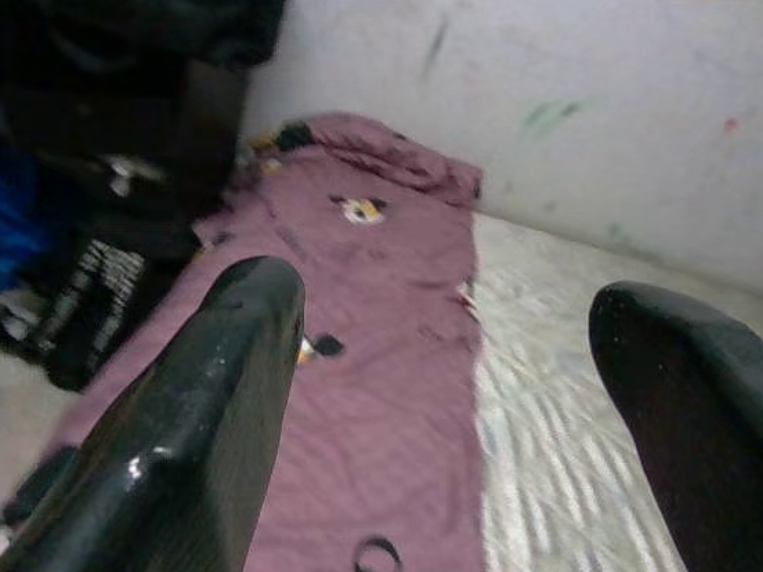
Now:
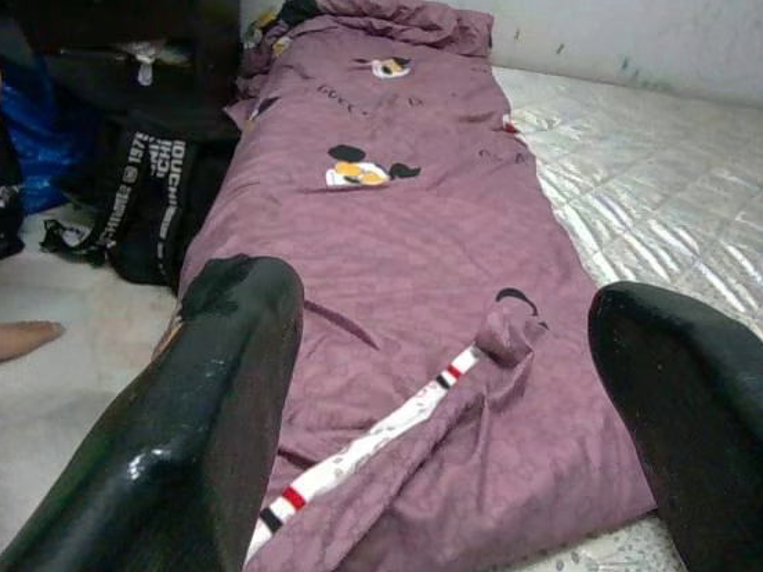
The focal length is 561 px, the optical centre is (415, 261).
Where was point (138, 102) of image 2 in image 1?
[107, 210]
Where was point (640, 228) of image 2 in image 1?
[572, 446]
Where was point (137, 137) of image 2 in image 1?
[94, 245]
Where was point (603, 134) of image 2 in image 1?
[570, 312]
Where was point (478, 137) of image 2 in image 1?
[427, 308]
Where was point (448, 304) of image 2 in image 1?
[299, 550]
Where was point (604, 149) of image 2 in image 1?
[565, 332]
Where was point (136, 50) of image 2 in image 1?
[115, 163]
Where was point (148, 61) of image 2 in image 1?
[126, 175]
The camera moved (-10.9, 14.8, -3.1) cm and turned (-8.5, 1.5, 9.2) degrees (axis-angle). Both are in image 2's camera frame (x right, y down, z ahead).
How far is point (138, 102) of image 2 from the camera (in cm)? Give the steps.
Match in image 1: (107, 210)
Lens distortion: small
Without the rotation = (107, 210) rotated by (8.5, -1.5, -9.2) degrees = (71, 177)
Parallax in y = 177 - 102 = 75 px
Pixels from centre = 177 - 261 = -84 px
Depth = (focal length × move down - pixels from centre × move ahead) / parallax = (561 × 14.8 - (-84) × (-3.1)) / 75 = (8302.8 - 260.4) / 75 = 8042.4 / 75 = 107.2 cm
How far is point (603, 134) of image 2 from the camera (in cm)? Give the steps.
Match in image 1: (570, 312)
Lens distortion: small
Without the rotation = (570, 312) rotated by (8.5, -1.5, -9.2) degrees = (554, 205)
Parallax in y = 205 - 134 = 71 px
Pixels from centre = 205 - 261 = -56 px
Depth = (focal length × move down - pixels from centre × move ahead) / parallax = (561 × 14.8 - (-56) × (-3.1)) / 71 = (8302.8 - 173.6) / 71 = 8129.2 / 71 = 114.5 cm
